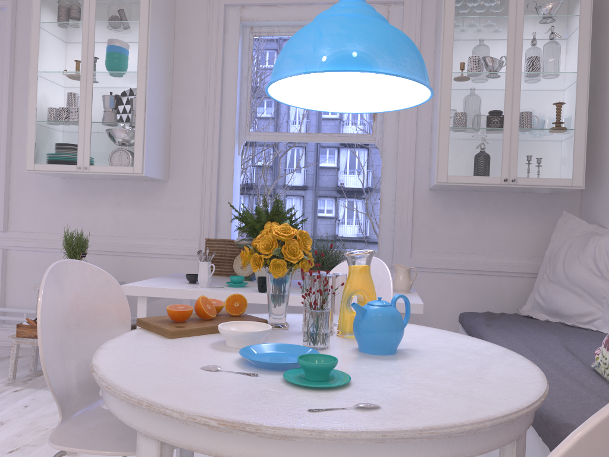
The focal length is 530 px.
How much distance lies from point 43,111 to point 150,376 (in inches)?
114

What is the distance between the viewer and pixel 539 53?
2997 mm

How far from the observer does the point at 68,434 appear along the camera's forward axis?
4.16 feet

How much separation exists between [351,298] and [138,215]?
8.36 feet

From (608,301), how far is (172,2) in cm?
329

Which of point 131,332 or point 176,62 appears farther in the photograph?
point 176,62

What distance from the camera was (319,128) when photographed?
12.2 ft

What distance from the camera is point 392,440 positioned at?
2.87 feet

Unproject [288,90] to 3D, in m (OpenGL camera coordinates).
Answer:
(-0.06, 0.51, -1.96)

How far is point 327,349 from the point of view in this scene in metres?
1.43

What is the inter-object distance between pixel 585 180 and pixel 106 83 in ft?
10.1

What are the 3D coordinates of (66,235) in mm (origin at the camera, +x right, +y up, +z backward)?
(-1502, -47, -3333)

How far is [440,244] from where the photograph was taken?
3457 mm

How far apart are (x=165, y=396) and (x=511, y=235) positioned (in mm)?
2894

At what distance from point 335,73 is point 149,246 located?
220 cm

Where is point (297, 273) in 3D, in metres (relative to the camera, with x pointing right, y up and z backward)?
(-0.05, -0.31, -3.58)

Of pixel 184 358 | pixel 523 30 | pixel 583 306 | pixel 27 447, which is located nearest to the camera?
pixel 184 358

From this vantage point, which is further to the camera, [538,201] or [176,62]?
[176,62]

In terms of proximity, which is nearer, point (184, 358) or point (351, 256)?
point (184, 358)

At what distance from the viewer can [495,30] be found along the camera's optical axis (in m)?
3.03

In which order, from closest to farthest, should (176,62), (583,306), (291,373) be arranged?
(291,373), (583,306), (176,62)

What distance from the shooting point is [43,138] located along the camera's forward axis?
3.42 meters

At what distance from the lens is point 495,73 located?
9.94ft
